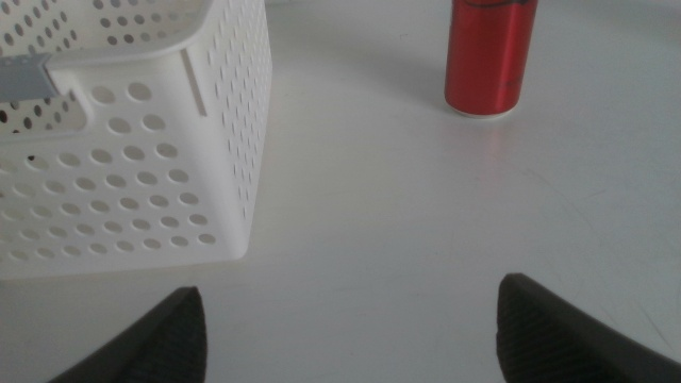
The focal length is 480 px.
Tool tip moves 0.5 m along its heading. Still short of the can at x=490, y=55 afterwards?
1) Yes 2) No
2
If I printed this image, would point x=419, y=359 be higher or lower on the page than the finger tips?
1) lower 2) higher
1
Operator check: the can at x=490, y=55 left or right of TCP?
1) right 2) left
1
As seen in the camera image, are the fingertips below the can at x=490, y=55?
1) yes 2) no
1
